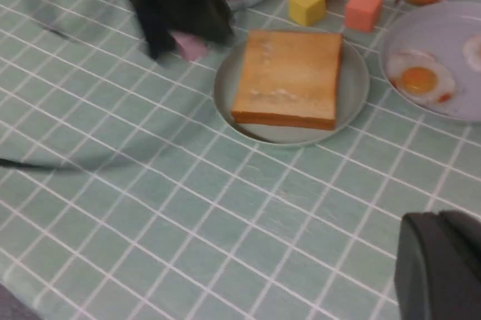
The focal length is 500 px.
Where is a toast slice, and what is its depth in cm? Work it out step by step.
Position in the image: (285, 96)
Edge pixels: (241, 74), (338, 82)
Size in pixels = sqrt((338 - 241)**2 + (82 - 74)**2) = 97 px
True size ~ 11.1 cm
Distance from the camera = focal length * true size / size in pixels = 500 * 11.1 / 97 = 57.2 cm
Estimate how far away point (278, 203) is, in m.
0.535
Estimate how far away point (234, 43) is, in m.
0.686
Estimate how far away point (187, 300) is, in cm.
48.9
